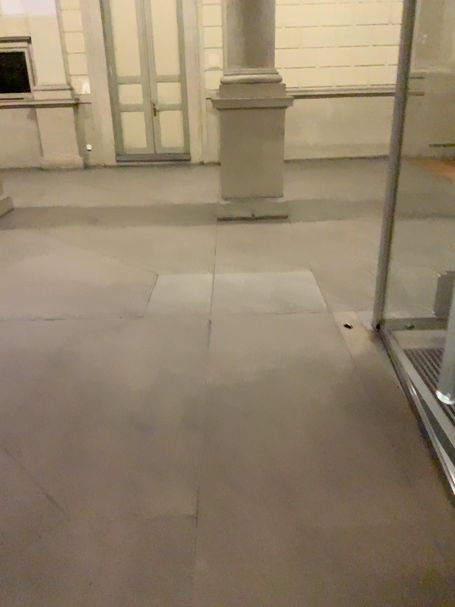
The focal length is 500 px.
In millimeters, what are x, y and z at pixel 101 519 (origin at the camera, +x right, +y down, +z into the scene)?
(-462, 825, 1871)

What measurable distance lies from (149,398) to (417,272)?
2644mm

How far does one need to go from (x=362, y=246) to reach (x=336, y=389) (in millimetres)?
2544

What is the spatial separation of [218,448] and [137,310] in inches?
64.6

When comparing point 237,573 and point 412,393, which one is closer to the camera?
point 237,573

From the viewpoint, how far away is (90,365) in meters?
2.95

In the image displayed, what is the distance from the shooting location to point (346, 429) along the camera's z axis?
91.6 inches

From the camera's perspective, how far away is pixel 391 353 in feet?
9.89

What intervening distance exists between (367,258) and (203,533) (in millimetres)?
3320

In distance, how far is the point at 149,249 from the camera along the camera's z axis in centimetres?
496

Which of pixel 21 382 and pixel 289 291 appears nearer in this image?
pixel 21 382

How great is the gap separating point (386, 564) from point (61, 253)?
409cm

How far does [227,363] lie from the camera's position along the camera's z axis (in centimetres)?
294

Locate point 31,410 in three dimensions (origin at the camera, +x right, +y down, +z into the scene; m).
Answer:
(-0.98, 0.57, 2.54)

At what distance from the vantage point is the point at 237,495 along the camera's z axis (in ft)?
6.45

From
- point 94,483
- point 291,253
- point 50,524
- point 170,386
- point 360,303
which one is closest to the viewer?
point 50,524

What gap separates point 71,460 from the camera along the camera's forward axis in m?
2.17

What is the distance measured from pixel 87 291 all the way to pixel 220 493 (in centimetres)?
244

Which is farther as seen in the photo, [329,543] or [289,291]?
[289,291]

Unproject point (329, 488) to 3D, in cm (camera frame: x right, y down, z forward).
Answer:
(41, 76, 199)

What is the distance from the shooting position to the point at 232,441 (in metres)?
2.28

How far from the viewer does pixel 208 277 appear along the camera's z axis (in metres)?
4.21

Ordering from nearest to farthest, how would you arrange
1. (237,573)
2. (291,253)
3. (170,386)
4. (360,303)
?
(237,573), (170,386), (360,303), (291,253)
